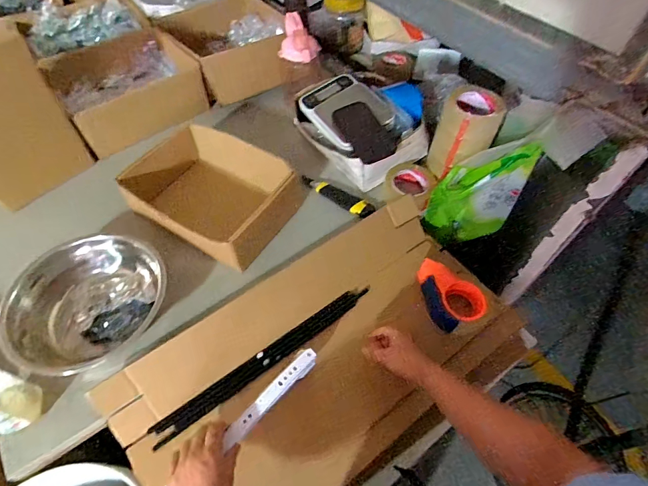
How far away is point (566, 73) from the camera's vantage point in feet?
2.055

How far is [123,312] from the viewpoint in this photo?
0.648m

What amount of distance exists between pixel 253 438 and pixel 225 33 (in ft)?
3.813

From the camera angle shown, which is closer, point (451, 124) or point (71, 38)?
point (451, 124)

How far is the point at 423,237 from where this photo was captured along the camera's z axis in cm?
84.2

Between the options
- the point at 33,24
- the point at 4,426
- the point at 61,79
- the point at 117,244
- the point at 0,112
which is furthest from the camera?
the point at 33,24

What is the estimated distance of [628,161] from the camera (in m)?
0.632

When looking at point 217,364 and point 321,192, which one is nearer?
point 217,364

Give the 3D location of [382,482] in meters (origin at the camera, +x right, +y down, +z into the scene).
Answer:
(0.090, 0.371, 0.587)

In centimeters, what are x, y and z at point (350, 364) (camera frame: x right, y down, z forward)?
(4.4, 20.4, 63.8)

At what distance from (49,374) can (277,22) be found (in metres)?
1.102

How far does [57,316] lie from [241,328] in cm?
30.7

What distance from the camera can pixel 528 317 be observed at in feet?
3.123

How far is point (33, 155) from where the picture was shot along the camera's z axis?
2.648ft

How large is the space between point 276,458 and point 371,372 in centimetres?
20.2

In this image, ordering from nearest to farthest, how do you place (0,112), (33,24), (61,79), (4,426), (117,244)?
(4,426) < (117,244) < (0,112) < (61,79) < (33,24)

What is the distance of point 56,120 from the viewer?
816mm

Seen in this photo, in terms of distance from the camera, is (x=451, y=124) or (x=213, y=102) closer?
(x=451, y=124)

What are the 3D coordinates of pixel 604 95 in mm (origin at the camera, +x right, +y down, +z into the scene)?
(438, -231, 592)

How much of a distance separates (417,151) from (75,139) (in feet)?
2.528

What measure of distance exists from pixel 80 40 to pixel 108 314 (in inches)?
35.74

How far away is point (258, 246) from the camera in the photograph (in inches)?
29.47

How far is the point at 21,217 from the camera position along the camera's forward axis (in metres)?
0.815
